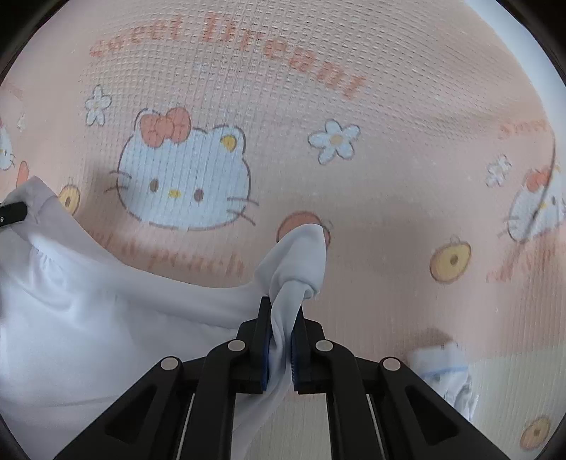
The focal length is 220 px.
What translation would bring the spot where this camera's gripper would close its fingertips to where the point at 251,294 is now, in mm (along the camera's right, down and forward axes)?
(-24, 3, 30)

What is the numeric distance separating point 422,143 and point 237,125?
0.21 m

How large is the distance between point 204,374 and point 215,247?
0.19m

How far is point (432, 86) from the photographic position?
0.501 ft

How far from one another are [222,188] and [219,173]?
1.8 centimetres

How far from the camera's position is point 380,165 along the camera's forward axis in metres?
0.22

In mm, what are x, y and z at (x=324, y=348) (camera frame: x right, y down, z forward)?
(16, 40, 73)

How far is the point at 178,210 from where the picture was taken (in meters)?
0.24

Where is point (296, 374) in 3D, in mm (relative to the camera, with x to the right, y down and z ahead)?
(5, 47, 66)

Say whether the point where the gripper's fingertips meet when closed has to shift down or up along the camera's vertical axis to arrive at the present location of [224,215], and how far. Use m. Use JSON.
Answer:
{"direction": "up", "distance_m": 0.068}

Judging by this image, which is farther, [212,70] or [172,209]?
[172,209]

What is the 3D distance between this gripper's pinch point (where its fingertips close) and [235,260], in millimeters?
118

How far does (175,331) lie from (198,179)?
0.17 meters

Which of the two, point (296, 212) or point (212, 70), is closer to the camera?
point (212, 70)

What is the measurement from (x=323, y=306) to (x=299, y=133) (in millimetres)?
189

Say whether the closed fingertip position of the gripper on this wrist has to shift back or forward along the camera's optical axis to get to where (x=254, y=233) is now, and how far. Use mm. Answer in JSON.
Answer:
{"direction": "forward", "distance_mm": 126}

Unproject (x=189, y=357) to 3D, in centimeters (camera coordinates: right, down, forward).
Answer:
(-7.0, 8.6, 13.6)

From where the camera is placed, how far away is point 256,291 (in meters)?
0.16

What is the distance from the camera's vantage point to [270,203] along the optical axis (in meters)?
0.25

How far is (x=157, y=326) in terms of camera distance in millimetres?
143

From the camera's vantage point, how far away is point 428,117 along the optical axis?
0.18 metres

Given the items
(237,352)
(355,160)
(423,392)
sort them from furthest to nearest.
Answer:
(355,160) → (237,352) → (423,392)

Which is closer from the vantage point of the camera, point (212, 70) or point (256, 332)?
point (256, 332)

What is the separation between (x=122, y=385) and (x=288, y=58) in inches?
13.40

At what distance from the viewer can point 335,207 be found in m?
0.25

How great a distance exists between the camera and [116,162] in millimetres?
197

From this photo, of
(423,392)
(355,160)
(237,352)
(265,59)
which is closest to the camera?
(423,392)
